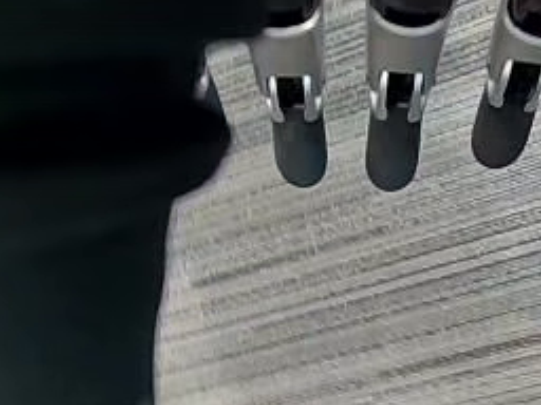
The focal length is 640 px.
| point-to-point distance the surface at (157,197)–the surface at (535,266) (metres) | 0.536 |
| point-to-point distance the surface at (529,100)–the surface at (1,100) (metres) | 0.124 |
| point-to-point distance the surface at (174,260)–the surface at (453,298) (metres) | 0.288 |
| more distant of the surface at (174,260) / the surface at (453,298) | surface at (174,260) |
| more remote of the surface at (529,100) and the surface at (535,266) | surface at (535,266) |
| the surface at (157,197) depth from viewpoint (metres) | 0.064 |
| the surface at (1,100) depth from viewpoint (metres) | 0.055 |
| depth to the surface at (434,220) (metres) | 0.584 |
